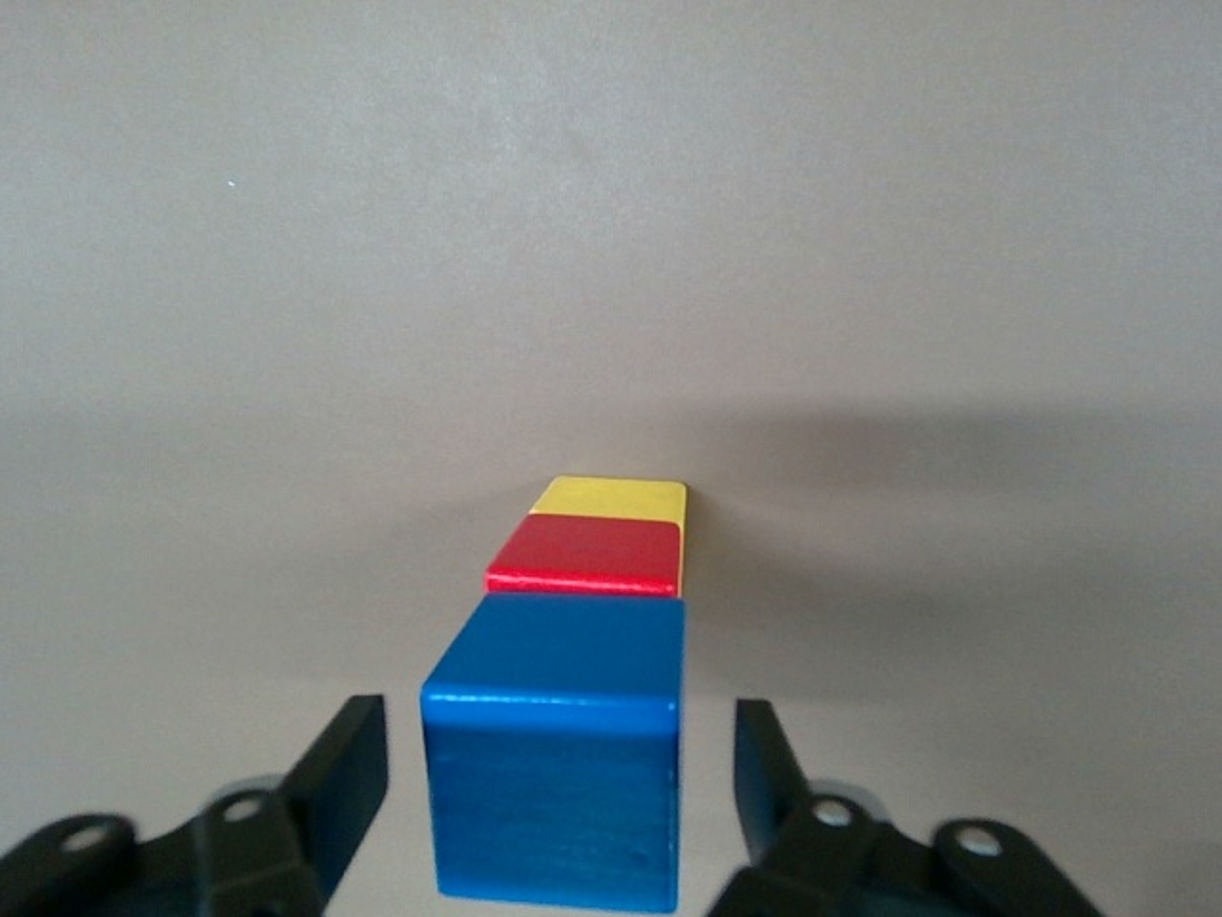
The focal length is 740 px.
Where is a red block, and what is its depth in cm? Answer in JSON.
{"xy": [554, 553], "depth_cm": 19.9}
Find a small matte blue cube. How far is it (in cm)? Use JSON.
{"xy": [548, 702], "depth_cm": 13.6}
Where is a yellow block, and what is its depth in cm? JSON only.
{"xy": [613, 497], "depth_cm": 25.0}
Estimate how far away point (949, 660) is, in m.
0.281
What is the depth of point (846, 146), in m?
0.242
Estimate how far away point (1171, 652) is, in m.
0.270
